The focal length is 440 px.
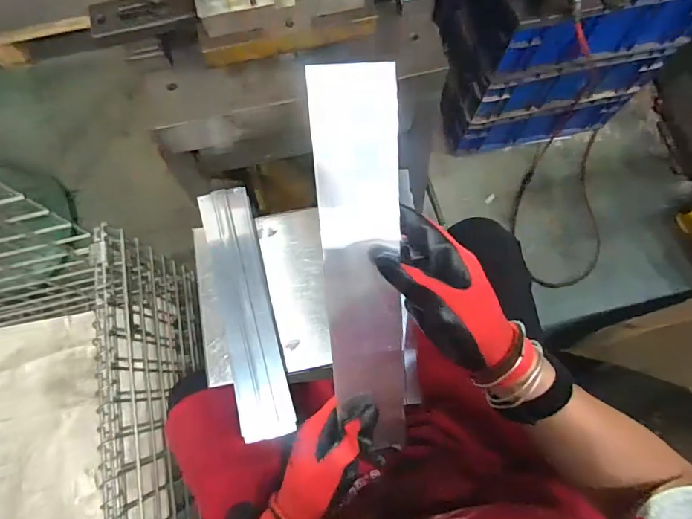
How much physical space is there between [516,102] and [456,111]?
0.172 metres

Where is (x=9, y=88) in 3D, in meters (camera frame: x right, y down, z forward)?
(-0.928, -0.473, 1.259)

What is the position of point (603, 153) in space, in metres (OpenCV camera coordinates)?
(0.701, -0.288, 1.175)

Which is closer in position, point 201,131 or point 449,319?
point 449,319

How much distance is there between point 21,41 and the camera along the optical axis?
1.231m

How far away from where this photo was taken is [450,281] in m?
0.334

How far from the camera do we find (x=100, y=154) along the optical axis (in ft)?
4.004

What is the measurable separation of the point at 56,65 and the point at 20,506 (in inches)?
42.59

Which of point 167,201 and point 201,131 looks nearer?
point 201,131

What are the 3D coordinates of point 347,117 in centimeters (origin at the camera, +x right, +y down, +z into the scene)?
(0.1, -10.0, 30.9)

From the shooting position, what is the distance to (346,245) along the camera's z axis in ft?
1.118

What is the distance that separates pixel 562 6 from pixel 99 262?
0.849 metres

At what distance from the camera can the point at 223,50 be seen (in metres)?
0.523

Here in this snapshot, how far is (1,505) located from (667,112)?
191.1 cm

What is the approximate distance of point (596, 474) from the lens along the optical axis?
0.349 m

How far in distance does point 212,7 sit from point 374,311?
381 mm

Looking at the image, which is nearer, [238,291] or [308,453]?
[308,453]

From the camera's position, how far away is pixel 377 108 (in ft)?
1.015

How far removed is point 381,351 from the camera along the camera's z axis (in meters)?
0.378

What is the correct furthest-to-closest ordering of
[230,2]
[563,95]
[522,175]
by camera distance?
[522,175] > [563,95] > [230,2]

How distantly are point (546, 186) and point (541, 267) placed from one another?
0.221 meters

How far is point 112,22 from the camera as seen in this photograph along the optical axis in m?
0.507

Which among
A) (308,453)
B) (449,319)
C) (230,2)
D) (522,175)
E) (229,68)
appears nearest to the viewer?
(449,319)
